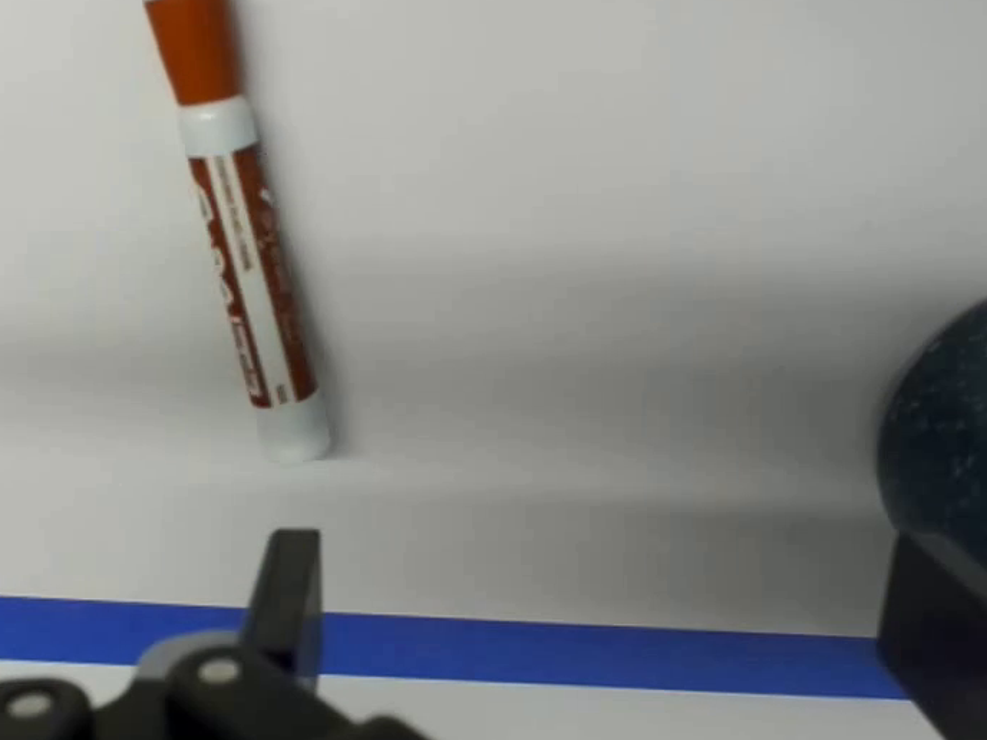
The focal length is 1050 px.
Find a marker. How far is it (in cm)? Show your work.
Pixel: (187, 13)
Edge pixels: (204, 223), (273, 205)
Span in the image = √((273 − 204)² + (223 − 205)²) = 71 px
Physical span ≈ 1.7 cm
Depth = focal length × physical span ÷ span in the image = 1050 × 1.7 ÷ 71 = 25.1 cm
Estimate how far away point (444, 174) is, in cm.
25.7
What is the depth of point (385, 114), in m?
0.249
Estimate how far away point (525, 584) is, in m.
0.312
